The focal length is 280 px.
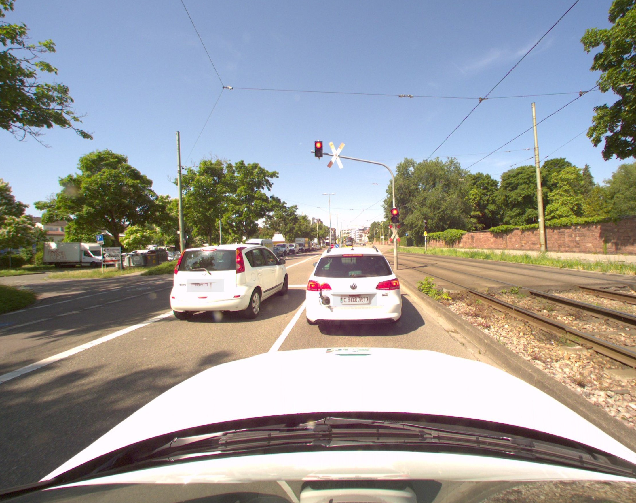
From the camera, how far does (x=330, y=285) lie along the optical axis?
4.88 metres

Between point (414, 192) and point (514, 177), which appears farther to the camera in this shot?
point (514, 177)

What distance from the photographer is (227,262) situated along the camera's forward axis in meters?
6.39

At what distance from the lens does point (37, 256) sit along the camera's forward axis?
4246 cm

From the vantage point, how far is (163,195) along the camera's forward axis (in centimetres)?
6235

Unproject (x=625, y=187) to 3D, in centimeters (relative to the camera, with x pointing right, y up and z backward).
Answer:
(6705, 1375, -5393)

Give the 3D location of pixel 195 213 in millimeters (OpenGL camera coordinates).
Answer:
(-9588, 3042, -23263)

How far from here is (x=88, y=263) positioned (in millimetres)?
37076

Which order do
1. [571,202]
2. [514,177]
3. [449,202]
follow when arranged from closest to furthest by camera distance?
1. [449,202]
2. [571,202]
3. [514,177]

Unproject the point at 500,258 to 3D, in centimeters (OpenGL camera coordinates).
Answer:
(1043, -41, -1491)

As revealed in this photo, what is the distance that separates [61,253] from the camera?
37.4 m

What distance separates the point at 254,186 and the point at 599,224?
32.1 meters

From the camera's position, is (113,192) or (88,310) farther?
(113,192)

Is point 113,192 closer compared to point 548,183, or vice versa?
point 113,192

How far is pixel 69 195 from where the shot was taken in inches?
901

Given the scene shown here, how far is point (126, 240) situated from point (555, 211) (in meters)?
90.9

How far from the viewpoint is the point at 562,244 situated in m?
17.3

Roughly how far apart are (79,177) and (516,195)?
8587 centimetres

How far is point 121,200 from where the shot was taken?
25095 mm

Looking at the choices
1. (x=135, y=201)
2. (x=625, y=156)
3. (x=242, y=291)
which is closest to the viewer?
(x=242, y=291)

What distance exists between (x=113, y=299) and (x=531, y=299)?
12.3 meters

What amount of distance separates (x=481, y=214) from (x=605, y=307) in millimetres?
73926

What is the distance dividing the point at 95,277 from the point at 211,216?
8806 millimetres
